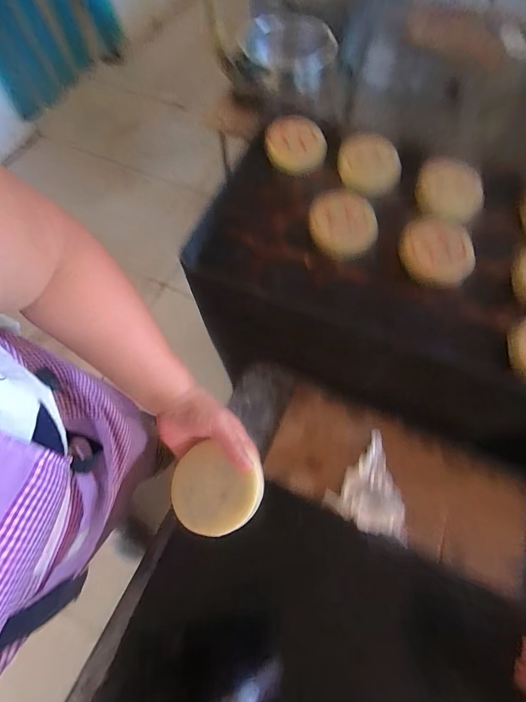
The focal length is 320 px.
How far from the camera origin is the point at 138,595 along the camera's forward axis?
50.3cm

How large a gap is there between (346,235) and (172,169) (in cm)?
170.5

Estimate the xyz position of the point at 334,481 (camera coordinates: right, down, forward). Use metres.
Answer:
(0.120, 0.218, 0.547)

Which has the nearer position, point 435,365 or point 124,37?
point 435,365

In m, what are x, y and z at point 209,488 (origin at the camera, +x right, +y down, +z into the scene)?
(-0.058, 0.150, 0.359)

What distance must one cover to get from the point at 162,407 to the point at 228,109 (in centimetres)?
120.2

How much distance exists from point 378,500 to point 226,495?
0.292m

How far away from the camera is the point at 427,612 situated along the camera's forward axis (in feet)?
1.944

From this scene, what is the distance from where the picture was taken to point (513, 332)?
437mm

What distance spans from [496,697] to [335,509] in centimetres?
34.9

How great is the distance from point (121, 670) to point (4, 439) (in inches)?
19.23

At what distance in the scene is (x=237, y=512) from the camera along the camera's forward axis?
0.344 m

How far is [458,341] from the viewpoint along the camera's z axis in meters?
0.451

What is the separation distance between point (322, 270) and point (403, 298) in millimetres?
125

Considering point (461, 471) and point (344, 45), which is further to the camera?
point (344, 45)

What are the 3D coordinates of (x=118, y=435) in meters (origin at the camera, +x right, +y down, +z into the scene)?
(-0.239, 0.139, 0.540)

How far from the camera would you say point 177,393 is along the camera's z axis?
361 millimetres

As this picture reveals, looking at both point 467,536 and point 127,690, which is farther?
point 467,536

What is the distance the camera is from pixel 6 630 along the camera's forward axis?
29.9cm

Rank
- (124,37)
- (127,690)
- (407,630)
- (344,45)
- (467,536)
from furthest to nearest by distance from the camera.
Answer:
1. (124,37)
2. (344,45)
3. (407,630)
4. (467,536)
5. (127,690)

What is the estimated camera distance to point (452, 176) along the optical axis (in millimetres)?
495

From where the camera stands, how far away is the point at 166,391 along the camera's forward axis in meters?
0.359

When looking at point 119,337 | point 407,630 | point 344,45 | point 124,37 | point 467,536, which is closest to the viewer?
point 119,337
